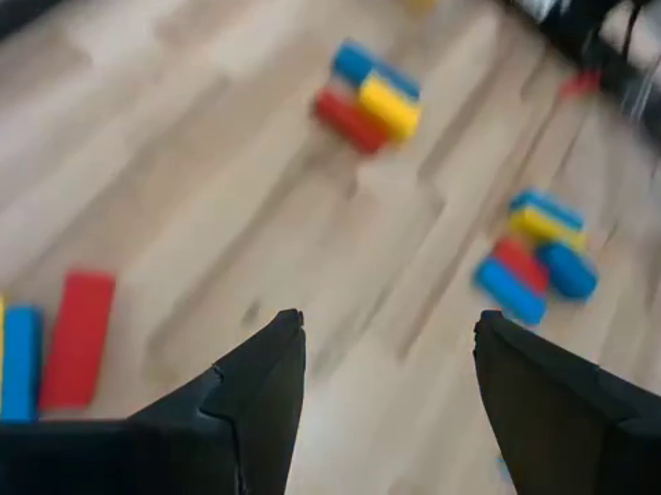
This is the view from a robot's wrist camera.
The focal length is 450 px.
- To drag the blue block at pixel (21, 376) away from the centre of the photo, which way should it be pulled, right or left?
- Left.
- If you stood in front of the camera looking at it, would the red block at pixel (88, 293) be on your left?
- No.
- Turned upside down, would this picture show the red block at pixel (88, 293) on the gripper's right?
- Yes.
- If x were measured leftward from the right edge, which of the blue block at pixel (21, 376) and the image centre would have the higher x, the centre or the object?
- The object.
